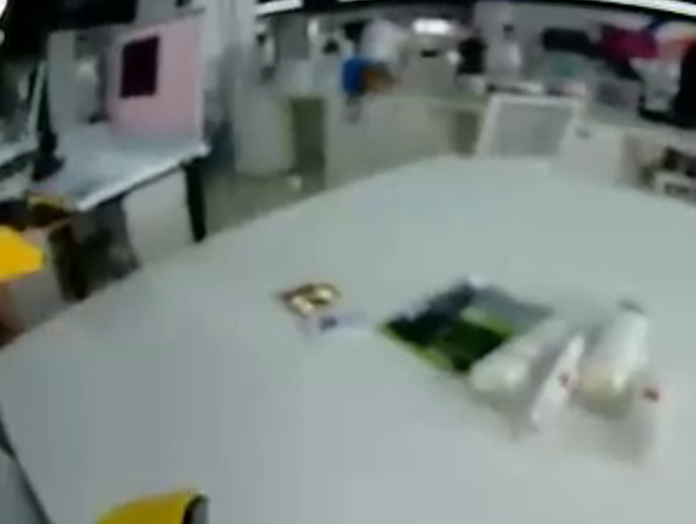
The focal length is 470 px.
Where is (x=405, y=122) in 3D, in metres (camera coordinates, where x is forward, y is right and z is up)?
(2.801, 0.325, 0.861)

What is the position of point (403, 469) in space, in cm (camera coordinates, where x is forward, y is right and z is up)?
(31.4, 3.4, -14.9)

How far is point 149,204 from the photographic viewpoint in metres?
1.969

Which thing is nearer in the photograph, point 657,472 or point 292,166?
point 657,472

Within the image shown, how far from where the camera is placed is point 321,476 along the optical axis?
31.5 cm

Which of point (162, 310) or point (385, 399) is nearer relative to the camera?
point (385, 399)

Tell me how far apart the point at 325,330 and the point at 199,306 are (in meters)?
0.176

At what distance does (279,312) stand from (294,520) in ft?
0.913

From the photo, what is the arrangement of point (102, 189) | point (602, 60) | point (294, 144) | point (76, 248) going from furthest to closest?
point (602, 60) → point (294, 144) → point (76, 248) → point (102, 189)

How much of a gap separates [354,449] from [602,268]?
45.2 centimetres

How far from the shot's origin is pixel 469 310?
0.500 m

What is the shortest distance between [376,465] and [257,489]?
91 mm

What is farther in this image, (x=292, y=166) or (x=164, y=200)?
(x=292, y=166)

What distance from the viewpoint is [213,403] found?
0.396 metres

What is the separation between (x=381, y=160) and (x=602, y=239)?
2412mm

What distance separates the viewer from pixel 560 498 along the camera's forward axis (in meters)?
0.267

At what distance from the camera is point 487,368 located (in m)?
0.373

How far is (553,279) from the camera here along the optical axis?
562 millimetres

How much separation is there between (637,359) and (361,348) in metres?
0.263

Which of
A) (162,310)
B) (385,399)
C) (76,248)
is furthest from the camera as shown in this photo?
(76,248)

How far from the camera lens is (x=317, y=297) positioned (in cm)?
55.7

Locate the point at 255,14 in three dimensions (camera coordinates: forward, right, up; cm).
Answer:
(435.0, -111.3, 252.8)

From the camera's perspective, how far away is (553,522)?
251 mm
